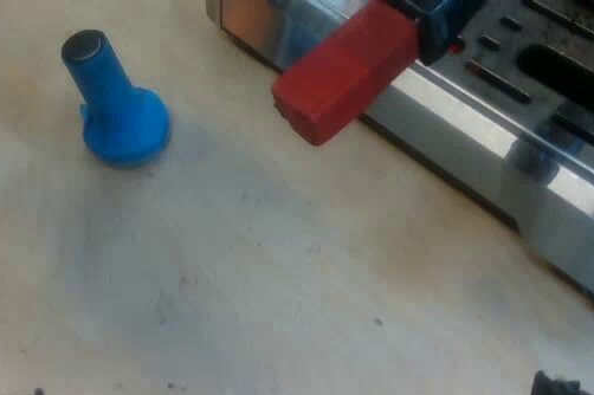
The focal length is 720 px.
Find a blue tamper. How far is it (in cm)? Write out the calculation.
Pixel: (113, 101)
Edges: (60, 51), (154, 157)
Span in the image = √((154 − 60)² + (157 − 51)²) = 142 px
Real span ≈ 7.5 cm
Depth = focal length × real span / span in the image = 720 × 7.5 / 142 = 38.0 cm
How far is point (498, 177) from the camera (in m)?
0.333
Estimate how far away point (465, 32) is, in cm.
35.1
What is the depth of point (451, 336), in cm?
34.5
